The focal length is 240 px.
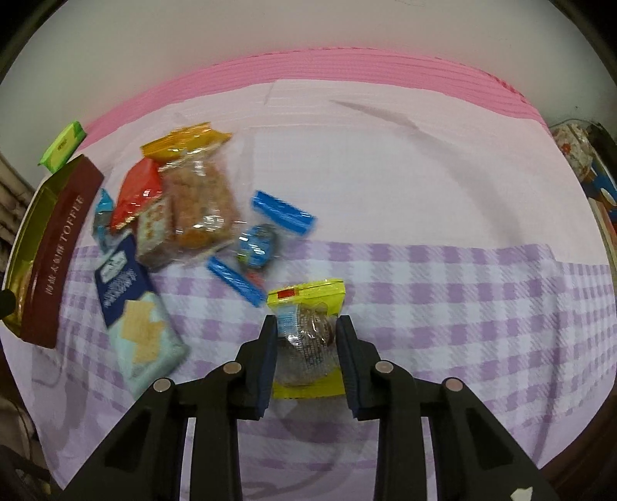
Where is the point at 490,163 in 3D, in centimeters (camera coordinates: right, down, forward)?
(18.3, -10.1, 16.9)

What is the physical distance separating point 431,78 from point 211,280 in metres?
0.40

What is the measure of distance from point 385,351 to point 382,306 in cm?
2.6

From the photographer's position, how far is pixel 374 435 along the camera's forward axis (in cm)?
10.3

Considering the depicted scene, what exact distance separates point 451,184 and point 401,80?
0.21 metres

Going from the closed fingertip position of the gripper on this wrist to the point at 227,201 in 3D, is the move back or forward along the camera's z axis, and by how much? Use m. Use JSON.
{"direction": "forward", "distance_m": 0.025}

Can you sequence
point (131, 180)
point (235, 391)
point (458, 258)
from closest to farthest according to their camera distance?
point (235, 391) < point (458, 258) < point (131, 180)

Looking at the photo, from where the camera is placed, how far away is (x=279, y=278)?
0.14m

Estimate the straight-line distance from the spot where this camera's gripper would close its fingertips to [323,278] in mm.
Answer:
32

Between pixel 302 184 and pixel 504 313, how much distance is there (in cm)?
17.5

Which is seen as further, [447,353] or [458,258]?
[458,258]

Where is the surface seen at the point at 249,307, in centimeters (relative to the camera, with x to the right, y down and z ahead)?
(-3.4, 2.6, 13.8)

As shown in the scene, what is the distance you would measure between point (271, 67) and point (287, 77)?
2.73 inches

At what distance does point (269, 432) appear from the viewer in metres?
0.11

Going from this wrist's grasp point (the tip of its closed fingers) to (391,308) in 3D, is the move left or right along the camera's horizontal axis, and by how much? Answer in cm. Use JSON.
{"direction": "right", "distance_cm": 4.8}

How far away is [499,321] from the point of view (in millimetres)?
119

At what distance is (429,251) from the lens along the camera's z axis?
0.14 m

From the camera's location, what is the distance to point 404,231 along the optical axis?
14.9cm

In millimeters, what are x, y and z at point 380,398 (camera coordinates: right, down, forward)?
(25, 46, 69)

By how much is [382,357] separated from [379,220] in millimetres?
88

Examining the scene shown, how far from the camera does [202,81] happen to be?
29.8 centimetres

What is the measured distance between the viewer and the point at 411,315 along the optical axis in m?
0.13

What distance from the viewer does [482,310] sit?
12.3cm

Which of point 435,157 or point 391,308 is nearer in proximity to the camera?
point 391,308

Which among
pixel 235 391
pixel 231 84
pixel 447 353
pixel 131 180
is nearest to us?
pixel 235 391

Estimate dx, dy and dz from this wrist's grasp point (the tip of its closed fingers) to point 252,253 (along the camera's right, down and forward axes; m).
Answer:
(-0.031, -0.042, 0.003)

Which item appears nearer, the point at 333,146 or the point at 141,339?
the point at 141,339
